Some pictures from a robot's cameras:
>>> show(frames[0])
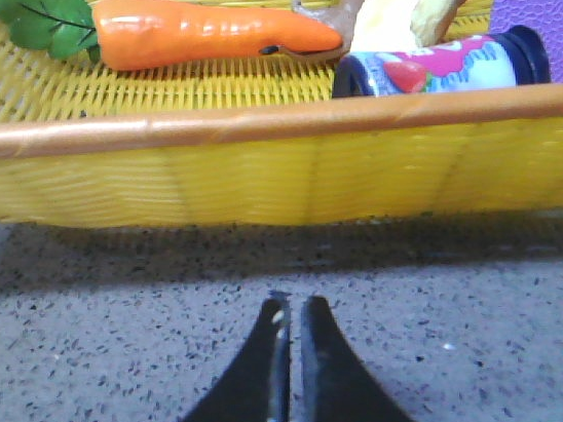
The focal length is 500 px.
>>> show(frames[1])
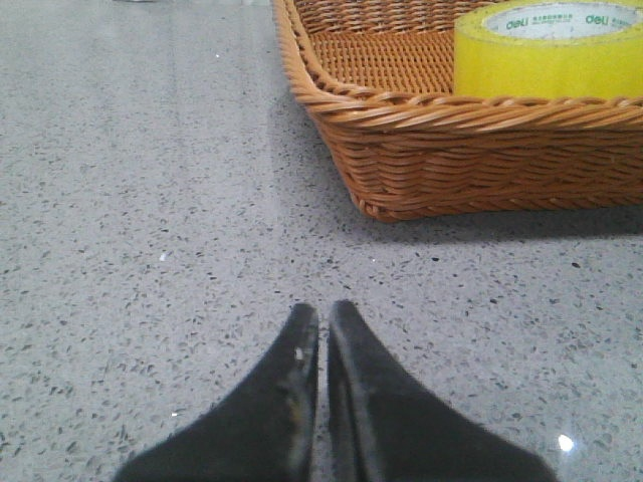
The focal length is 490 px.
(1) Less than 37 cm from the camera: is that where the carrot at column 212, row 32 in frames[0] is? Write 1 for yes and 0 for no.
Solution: 1
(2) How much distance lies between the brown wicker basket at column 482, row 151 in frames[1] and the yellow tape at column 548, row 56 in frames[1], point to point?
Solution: I get 8.3 cm.
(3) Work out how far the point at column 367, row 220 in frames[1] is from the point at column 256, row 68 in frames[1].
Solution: Around 22.5 cm.
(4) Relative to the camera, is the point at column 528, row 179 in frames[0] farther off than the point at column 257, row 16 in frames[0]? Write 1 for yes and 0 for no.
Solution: 0
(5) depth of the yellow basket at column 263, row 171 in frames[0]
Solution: Its depth is about 15.2 cm.
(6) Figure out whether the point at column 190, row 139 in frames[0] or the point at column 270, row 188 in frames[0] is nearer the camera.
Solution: The point at column 190, row 139 in frames[0], I think.
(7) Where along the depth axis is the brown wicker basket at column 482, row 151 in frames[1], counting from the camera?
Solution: Roughly 19.3 cm.
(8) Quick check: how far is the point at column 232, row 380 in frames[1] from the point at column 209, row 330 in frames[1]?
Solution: ~2.3 cm
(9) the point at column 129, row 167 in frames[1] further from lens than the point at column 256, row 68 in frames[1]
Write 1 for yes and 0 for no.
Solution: 0
